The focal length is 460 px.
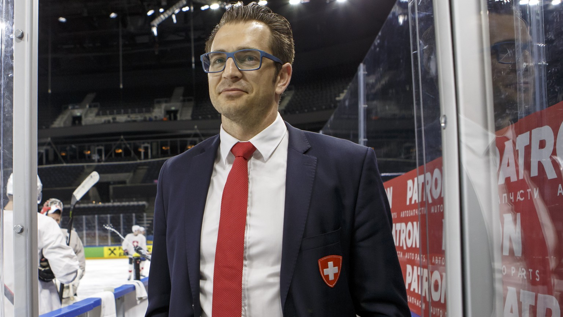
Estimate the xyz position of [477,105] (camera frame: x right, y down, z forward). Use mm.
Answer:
(319, -87, 756)

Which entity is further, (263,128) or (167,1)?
(167,1)

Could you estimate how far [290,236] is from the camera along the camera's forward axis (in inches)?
39.7

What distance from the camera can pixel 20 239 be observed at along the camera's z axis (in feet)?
3.23

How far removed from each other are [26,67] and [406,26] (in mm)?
1722

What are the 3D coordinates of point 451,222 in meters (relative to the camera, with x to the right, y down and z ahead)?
(0.28, 0.10, 0.76)

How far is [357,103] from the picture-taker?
4020 millimetres

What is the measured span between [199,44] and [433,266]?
63.8 feet

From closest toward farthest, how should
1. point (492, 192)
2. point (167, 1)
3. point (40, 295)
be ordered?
point (492, 192), point (40, 295), point (167, 1)

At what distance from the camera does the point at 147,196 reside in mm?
19469

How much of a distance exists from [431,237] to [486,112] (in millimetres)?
228

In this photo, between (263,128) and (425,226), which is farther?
(263,128)

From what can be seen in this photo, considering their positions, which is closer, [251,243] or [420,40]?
[420,40]

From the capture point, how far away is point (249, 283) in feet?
3.37

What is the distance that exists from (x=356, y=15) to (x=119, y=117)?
12727 millimetres

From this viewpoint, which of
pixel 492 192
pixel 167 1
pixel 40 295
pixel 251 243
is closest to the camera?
pixel 492 192

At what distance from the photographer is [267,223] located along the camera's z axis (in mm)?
1060

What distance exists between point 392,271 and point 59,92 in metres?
24.3

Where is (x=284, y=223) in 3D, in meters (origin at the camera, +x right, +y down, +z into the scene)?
(0.01, 0.14, 1.02)

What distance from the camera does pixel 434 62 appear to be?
0.80 meters

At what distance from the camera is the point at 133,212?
705 inches

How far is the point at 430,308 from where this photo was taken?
2.66 ft

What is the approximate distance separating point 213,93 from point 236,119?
0.27 ft
